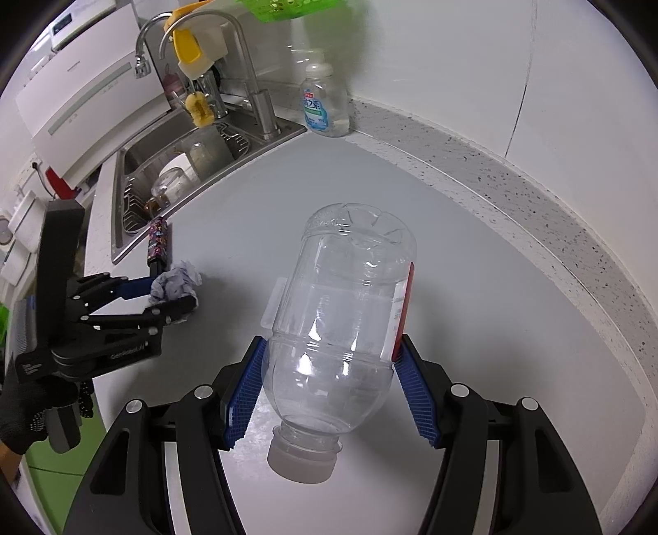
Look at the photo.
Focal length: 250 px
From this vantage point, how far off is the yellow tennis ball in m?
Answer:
not in view
From where this photo was taken, how far away is the spot at (490, 276) in m?
Answer:
0.213
Who's closer to the camera, the spot at (188, 195) or the spot at (501, 272)?
Answer:
spot at (501, 272)
